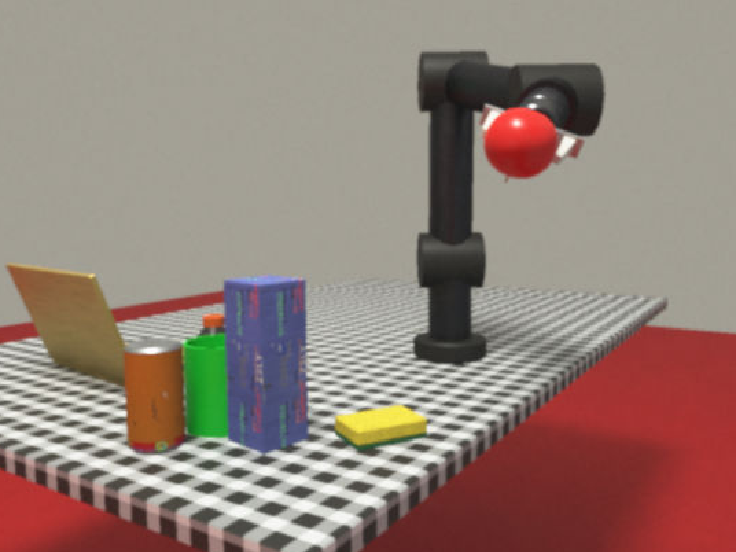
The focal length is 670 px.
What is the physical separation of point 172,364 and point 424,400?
37.4 centimetres

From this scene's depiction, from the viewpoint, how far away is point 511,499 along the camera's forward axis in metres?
2.06

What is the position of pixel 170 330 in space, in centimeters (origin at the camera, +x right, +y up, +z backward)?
(-44.4, -12.2, -149.5)

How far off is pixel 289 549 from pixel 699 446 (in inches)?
92.51

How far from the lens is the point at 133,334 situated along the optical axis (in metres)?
1.45

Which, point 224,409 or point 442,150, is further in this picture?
point 442,150

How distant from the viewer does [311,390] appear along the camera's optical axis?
101.0 centimetres

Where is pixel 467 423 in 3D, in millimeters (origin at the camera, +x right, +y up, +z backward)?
(126, -188, -860)

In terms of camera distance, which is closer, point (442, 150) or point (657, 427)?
point (442, 150)

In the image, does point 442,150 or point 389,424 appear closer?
point 389,424

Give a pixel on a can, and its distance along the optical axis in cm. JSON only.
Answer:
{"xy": [154, 396], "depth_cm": 74.5}

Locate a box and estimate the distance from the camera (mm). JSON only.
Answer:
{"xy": [265, 361], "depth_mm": 747}

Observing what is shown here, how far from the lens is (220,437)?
80.8 centimetres

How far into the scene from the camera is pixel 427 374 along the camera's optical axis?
43.45 inches

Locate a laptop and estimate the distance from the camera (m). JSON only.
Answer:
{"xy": [73, 320], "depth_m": 1.036}

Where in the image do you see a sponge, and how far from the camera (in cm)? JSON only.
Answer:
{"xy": [381, 427], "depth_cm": 77.6}

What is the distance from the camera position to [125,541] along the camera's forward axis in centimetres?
179.3

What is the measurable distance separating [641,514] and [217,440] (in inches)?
62.44

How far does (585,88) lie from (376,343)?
0.64 metres

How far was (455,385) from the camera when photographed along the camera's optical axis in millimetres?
1038

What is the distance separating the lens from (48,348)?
3.846 feet
